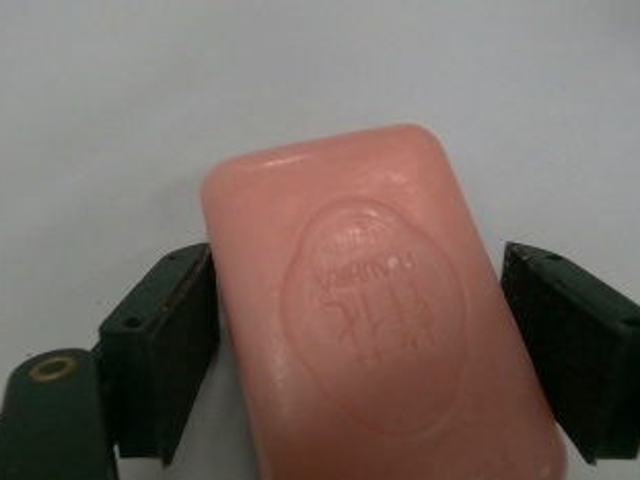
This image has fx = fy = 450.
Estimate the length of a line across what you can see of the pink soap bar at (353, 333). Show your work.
Physical size ≈ 5.0 cm
Opposite edges: (240, 359), (503, 300)
Apparent size = √((503 − 240)² + (359 − 300)²) = 270 px
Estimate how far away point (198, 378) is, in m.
0.083
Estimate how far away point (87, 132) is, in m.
0.120
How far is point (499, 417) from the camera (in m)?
0.076
